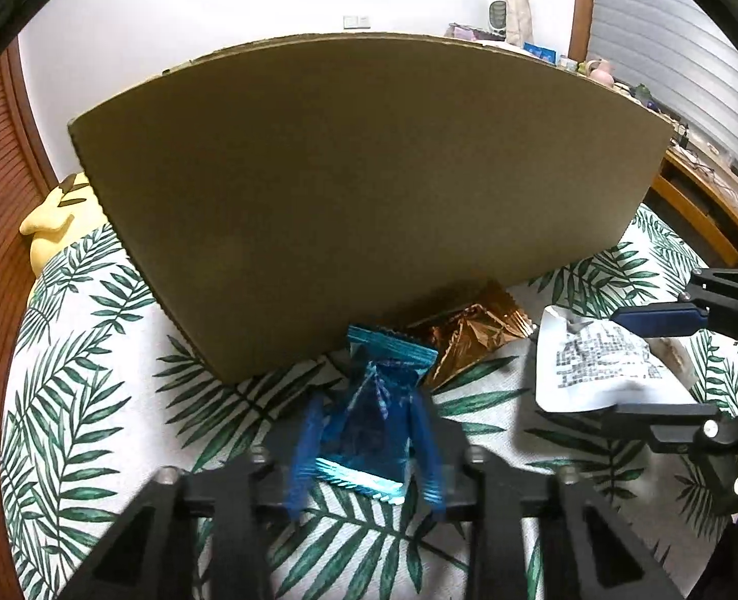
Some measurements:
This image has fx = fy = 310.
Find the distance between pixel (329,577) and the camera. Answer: About 0.079 m
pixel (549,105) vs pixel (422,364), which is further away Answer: Pixel (422,364)
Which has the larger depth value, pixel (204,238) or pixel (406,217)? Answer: Pixel (406,217)
